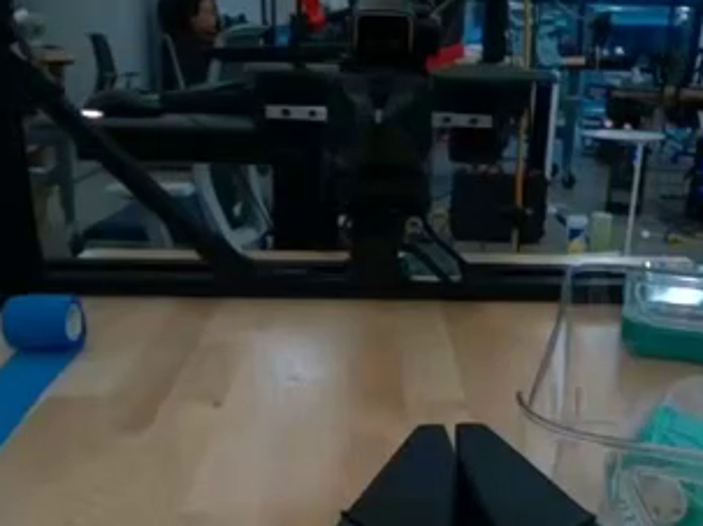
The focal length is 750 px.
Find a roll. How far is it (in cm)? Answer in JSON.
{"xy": [45, 325], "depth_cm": 60.2}
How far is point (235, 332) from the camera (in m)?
0.666
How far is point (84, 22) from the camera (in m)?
5.178
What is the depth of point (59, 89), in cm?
70.5
